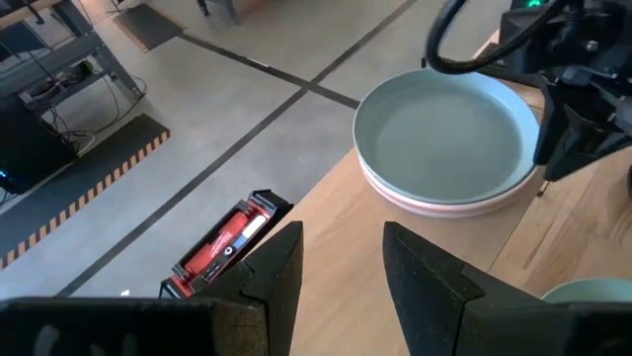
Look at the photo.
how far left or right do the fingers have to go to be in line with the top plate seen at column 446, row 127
134 millimetres right

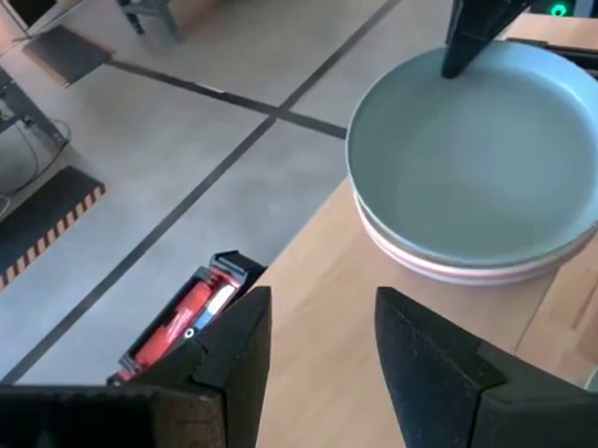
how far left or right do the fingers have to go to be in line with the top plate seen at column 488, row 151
141 millimetres right

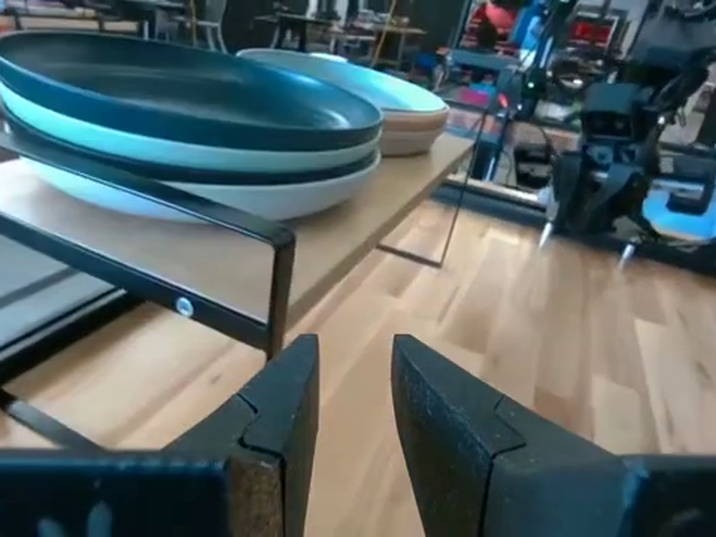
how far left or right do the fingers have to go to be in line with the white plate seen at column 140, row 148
75 millimetres left

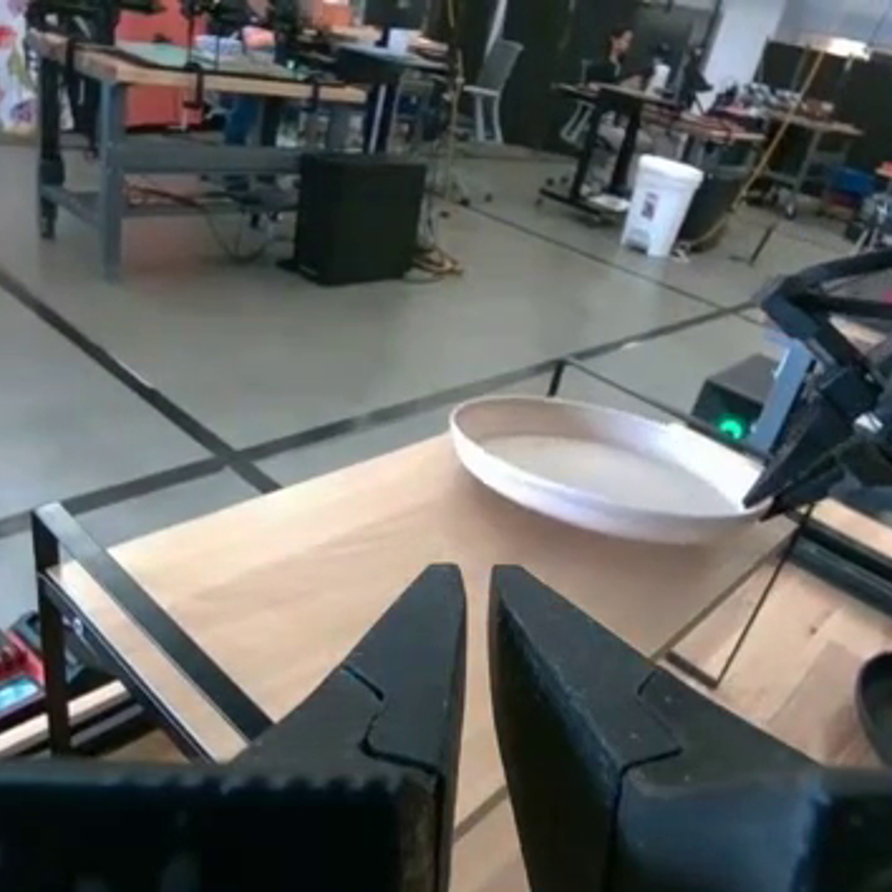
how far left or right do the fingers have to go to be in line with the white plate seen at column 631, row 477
134 millimetres right

